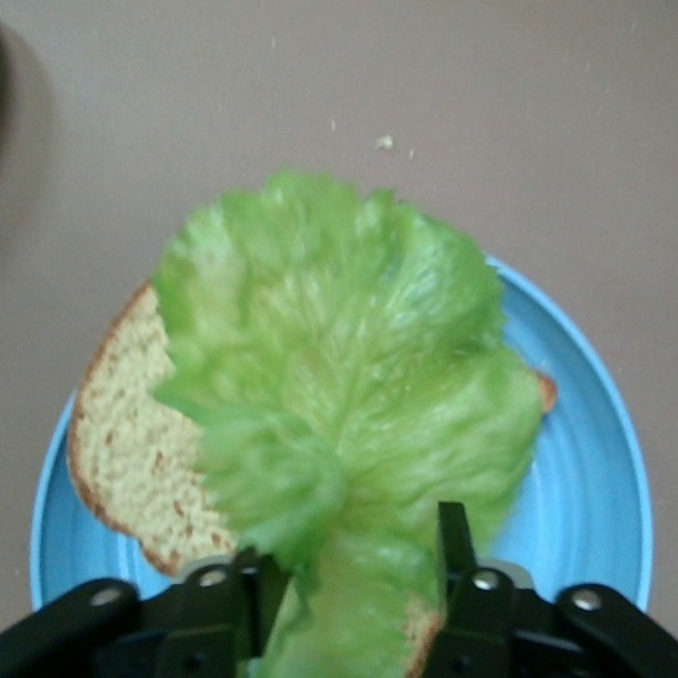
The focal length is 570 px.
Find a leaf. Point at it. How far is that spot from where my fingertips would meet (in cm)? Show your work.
Where the fingertips would meet: pixel (366, 534), depth ≈ 16.4 cm
Leaf: pixel (343, 397), depth ≈ 15.9 cm
Forward = object depth - fingertip depth = 15.9 - 16.4 = -0.5 cm
Right of the fingertips ≈ -0.6 cm
Down from the fingertips ≈ -4.0 cm
Distance = sqrt(forward^2 + right^2 + down^2) = sqrt((-0.5)^2 + (-0.6)^2 + (-4.0)^2) = 4.1 cm
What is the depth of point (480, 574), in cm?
11.8
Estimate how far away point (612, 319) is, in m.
0.222
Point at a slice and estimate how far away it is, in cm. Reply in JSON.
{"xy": [128, 443], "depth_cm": 16.9}
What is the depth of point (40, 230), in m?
0.241
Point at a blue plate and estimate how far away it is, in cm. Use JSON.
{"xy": [590, 459], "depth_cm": 19.0}
